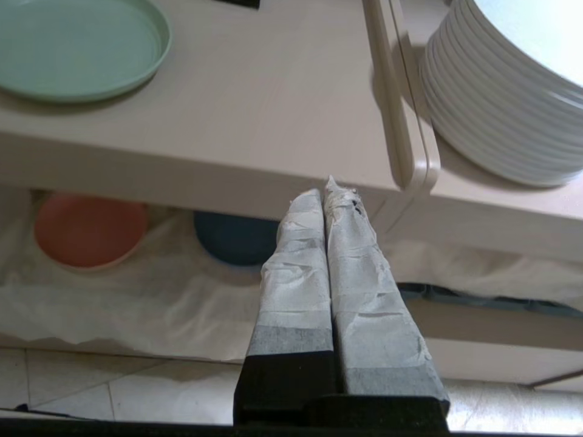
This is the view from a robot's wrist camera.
Query: From this vantage point, how far off is the plate located at 56,46? Reply in plain English.
Result: Around 0.387m.
Query: How much distance separates the camera from the desk located at 240,139? Reply in plain English.
Result: Depth: 0.376m.
Query: How much distance lies between the desk located at 240,139 and the plate located at 56,46, point to point? Reply in plain English.
Result: About 0.212m.
Query: What is the depth value of the spot at pixel 483,143? Reply in plain English.
Result: About 0.394m.
Query: Is the spot at pixel 15,172 farther from the camera than the spot at pixel 413,238, or is it the other way around? Reply in plain English.
Result: The spot at pixel 413,238 is further.
Query: Tell me the distance between the spot at pixel 518,198 and the spot at pixel 450,214. Reply in plain English.
Result: Roughly 0.076m in a straight line.
